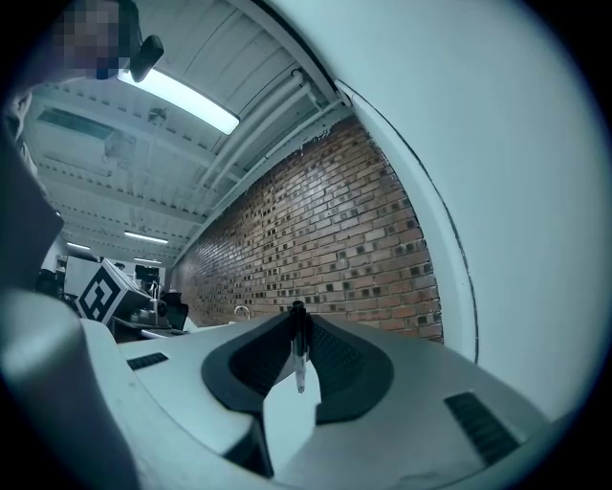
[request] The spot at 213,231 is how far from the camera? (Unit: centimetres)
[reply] approximately 233.6 cm
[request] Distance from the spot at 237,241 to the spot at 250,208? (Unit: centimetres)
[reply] approximately 43.9 cm
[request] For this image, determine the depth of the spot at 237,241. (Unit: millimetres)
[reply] approximately 1682 mm
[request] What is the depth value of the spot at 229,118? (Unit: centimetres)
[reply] approximately 95.2 cm
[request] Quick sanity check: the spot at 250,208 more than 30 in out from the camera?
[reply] yes
